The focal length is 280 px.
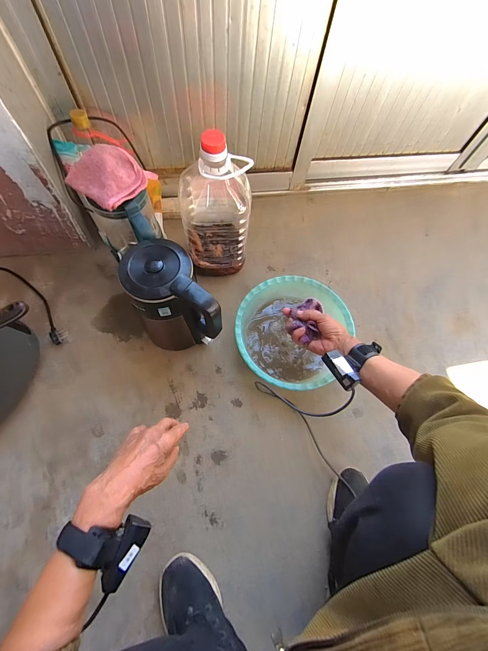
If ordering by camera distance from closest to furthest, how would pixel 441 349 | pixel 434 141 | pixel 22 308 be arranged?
pixel 22 308
pixel 441 349
pixel 434 141

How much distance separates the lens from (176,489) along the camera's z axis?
592mm

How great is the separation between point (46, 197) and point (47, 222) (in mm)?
82

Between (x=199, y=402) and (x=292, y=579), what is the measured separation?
38.3 cm

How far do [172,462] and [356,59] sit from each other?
3.035 ft

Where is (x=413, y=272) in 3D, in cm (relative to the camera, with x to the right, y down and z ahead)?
(49.1, -15.2, 82.1)

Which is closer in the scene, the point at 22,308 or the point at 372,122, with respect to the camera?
the point at 22,308

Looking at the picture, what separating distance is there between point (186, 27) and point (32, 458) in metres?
0.91

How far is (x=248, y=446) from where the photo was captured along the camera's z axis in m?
0.63

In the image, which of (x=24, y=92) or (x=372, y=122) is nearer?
(x=24, y=92)

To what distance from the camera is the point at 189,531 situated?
0.57 metres

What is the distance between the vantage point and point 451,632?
0.14m

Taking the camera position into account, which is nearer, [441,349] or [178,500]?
[178,500]

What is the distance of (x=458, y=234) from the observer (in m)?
0.91

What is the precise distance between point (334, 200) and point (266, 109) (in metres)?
0.37

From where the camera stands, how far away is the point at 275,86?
2.108 feet

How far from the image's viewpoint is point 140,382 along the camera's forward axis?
67.6cm

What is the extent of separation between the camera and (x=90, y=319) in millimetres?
720

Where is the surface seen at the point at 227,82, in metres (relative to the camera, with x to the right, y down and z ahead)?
(-0.037, -0.533, 0.622)

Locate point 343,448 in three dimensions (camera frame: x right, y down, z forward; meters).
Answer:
(0.225, 0.279, 0.642)

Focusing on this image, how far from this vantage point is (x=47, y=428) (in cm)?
62.1

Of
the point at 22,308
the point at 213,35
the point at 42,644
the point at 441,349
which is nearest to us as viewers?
the point at 42,644

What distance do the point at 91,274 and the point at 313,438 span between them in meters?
0.69
